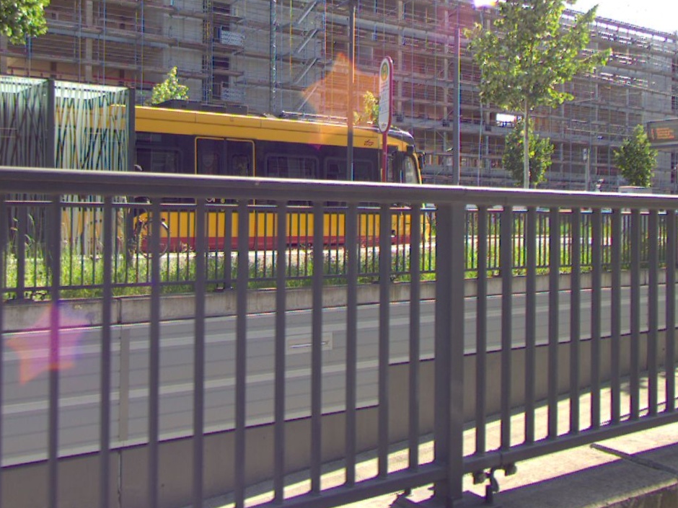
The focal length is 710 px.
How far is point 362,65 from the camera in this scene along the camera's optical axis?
56697 millimetres

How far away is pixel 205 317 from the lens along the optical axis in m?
8.05

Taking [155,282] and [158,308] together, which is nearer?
[158,308]

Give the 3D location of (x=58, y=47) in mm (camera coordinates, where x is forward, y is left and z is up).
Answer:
(47241, 19791, 14025)

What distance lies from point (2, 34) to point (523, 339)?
8.68 metres

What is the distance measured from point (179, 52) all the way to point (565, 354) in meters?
40.9

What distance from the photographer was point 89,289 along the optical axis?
7740 millimetres

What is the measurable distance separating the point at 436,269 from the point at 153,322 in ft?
19.3

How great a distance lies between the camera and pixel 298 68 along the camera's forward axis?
54030mm

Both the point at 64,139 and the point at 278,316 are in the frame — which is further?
the point at 64,139

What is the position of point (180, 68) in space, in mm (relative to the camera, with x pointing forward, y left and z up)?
(46524, 10724, 12048)

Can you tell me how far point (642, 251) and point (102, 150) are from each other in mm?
8228

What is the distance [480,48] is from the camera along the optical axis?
1371cm

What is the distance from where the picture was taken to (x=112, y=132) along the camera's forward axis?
9.91m

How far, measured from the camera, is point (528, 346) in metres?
11.8

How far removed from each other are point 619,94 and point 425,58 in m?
23.0

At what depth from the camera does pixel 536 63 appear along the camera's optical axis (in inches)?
553

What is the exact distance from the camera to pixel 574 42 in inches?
536

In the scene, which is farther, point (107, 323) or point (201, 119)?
point (201, 119)

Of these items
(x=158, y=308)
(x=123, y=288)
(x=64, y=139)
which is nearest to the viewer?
(x=158, y=308)

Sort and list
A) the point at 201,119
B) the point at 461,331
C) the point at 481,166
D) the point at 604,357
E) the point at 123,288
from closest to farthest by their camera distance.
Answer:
the point at 123,288
the point at 461,331
the point at 604,357
the point at 201,119
the point at 481,166

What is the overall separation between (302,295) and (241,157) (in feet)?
33.0

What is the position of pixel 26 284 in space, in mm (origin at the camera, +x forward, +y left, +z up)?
(7029, 3241, -327)
